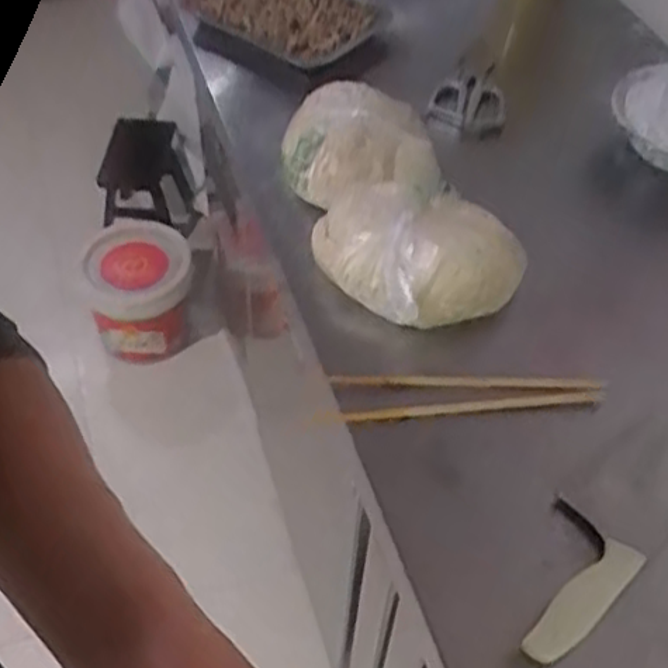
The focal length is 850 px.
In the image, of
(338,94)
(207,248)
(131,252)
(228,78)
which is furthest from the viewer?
(207,248)

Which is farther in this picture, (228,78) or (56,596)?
(228,78)

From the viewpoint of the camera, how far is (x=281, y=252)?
868 mm

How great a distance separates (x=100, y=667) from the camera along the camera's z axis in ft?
1.026

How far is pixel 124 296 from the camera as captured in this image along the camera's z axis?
1559mm

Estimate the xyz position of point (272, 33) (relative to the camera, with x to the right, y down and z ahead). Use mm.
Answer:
(-76, -367, 1053)

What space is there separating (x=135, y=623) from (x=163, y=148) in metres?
1.746

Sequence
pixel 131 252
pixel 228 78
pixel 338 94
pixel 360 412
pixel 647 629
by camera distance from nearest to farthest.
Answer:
pixel 647 629 < pixel 360 412 < pixel 338 94 < pixel 228 78 < pixel 131 252

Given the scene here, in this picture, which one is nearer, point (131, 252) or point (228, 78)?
point (228, 78)

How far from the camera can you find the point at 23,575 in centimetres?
36.3

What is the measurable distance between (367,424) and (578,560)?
196mm

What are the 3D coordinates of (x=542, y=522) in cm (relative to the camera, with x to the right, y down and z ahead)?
(16.2, 14.6, 66.7)

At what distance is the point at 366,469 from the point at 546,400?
0.533ft

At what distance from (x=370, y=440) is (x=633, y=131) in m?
0.442

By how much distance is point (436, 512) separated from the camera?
692mm

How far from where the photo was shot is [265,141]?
936 millimetres

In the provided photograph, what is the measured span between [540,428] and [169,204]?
4.548 feet

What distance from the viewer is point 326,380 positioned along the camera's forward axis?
0.764 metres

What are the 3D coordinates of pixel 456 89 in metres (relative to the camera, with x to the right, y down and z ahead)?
(0.137, -0.275, 0.977)

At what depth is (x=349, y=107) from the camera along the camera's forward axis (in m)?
0.861

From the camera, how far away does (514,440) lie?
0.715 metres

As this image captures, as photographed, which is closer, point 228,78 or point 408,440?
point 408,440

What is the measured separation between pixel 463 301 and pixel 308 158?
0.229m
